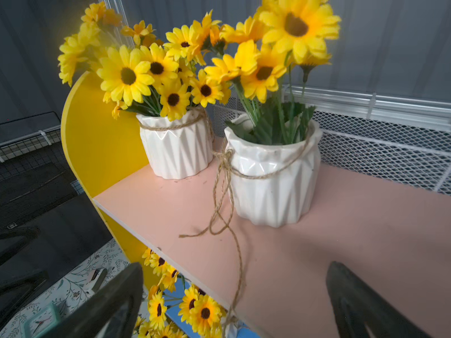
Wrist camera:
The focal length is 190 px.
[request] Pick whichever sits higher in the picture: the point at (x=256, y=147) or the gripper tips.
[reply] The point at (x=256, y=147)
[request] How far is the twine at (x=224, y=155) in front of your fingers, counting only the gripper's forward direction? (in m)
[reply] About 0.086 metres
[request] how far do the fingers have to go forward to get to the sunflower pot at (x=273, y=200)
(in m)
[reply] About 0.072 metres
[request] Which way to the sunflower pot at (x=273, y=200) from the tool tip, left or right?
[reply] Right
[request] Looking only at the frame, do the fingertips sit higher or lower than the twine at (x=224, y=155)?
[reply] Lower
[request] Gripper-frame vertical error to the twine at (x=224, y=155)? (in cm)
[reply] Up by 2.3 centimetres
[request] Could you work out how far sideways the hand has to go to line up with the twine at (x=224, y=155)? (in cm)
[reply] Left by 1.3 centimetres
